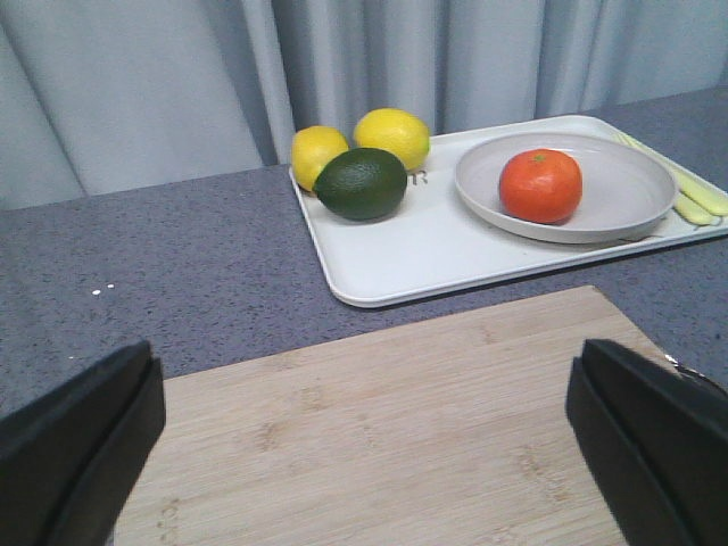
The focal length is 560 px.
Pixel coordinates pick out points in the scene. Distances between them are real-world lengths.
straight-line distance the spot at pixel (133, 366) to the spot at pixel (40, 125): 0.518 m
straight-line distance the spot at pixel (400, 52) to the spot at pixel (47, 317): 0.432 m
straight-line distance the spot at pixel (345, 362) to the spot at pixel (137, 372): 0.257 m
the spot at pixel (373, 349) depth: 0.366 m
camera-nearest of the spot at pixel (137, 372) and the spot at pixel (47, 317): the spot at pixel (137, 372)
